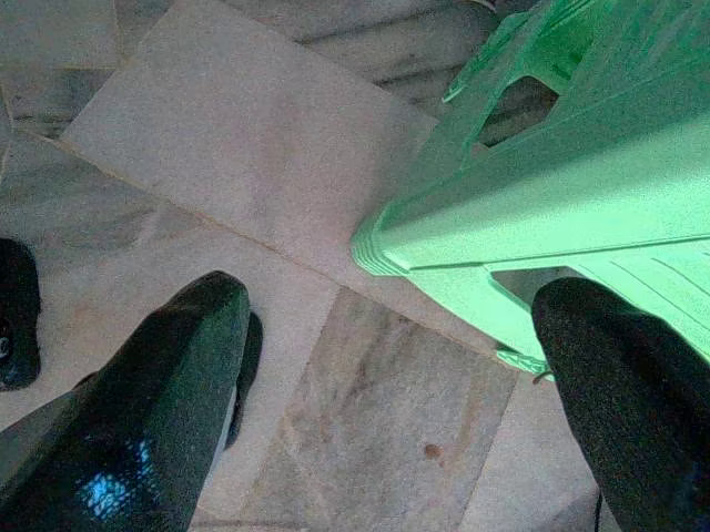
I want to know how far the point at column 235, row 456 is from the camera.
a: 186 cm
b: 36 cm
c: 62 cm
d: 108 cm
c
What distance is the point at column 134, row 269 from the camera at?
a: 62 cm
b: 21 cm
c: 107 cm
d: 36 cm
a
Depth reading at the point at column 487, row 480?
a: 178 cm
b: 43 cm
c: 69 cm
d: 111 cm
c
